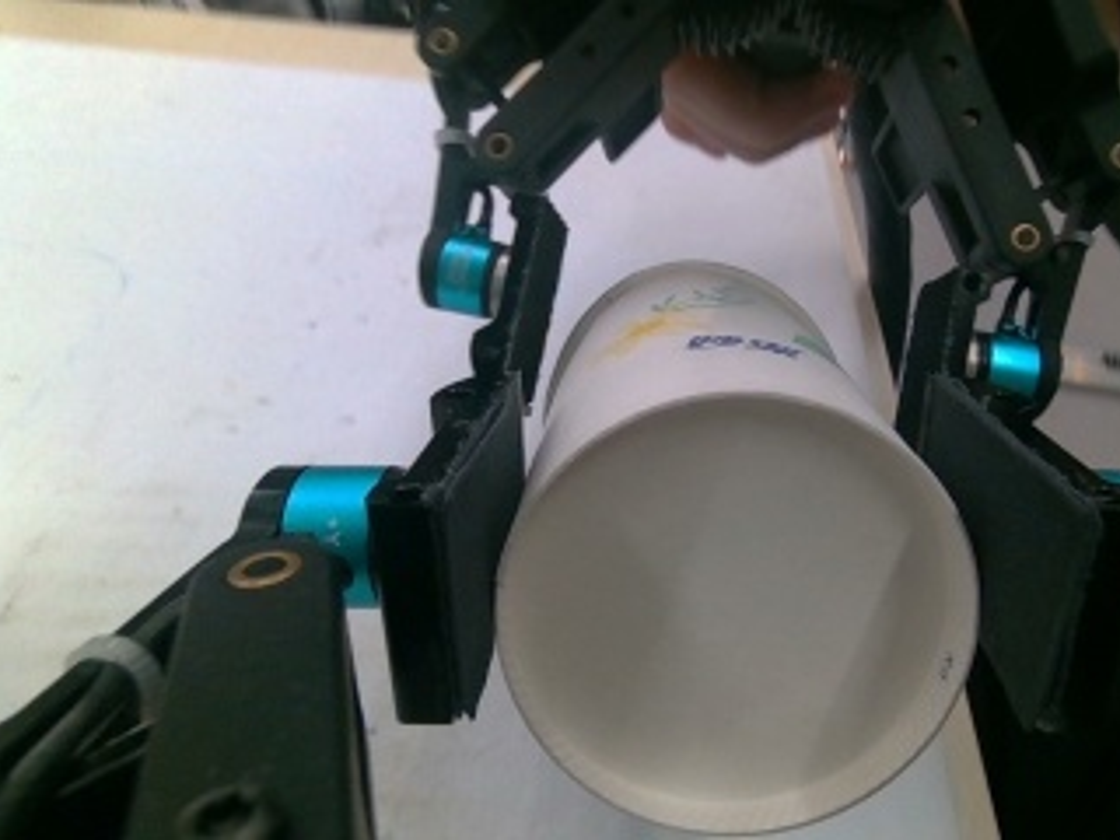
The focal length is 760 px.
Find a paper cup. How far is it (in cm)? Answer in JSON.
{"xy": [736, 596], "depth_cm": 8.5}
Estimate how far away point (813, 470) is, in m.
0.082
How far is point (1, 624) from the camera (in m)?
0.205
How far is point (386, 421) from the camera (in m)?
0.266
